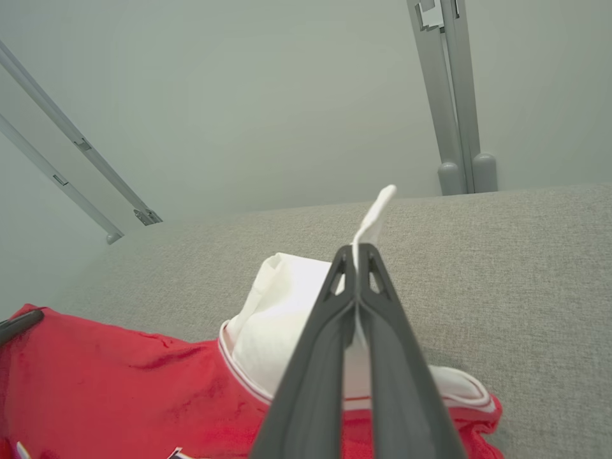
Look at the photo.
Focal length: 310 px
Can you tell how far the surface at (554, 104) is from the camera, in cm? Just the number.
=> 41.5
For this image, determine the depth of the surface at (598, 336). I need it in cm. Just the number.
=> 14.9
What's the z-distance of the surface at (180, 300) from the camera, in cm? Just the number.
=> 34.8
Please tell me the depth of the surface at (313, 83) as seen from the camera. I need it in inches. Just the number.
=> 21.8
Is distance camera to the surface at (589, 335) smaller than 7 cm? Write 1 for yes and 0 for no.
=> 0
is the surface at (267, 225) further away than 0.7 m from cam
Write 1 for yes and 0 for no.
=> 0
